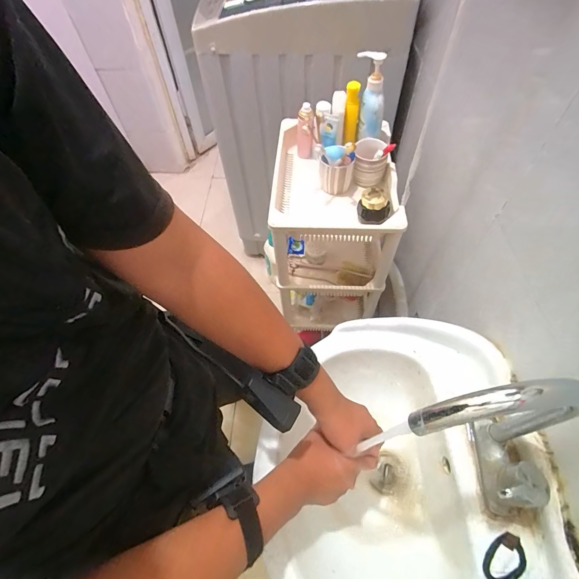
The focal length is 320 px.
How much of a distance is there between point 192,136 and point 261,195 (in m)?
0.913

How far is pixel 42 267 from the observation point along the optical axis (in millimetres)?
186

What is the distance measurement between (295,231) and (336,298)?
47.0 centimetres

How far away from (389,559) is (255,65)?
1112mm

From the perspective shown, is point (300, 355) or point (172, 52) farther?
point (172, 52)

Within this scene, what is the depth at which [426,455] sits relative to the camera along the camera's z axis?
0.563 meters

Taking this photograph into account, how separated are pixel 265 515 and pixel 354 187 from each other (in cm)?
71.7

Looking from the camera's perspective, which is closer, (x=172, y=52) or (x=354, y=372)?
(x=354, y=372)

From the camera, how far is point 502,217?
52.2 centimetres

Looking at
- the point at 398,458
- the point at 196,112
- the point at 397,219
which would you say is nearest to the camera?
the point at 398,458

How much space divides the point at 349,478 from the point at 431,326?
0.920 ft

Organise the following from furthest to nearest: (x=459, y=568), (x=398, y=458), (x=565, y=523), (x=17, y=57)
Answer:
(x=398, y=458), (x=459, y=568), (x=565, y=523), (x=17, y=57)

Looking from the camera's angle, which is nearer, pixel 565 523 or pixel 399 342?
pixel 565 523

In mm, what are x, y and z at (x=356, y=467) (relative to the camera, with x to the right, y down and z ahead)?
(90, 235, 427)

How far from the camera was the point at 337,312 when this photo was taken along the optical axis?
3.496 feet

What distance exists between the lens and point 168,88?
164.4cm

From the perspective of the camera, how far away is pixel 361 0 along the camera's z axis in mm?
773

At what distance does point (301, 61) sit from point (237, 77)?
18.3cm

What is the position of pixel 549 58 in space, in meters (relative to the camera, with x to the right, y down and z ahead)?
(0.568, -0.505, 0.685)

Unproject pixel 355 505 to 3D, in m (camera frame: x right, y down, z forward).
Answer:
(0.115, 0.369, 0.553)

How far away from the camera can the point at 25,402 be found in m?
0.204

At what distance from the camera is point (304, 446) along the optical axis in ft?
1.414

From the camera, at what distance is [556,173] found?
16.27 inches
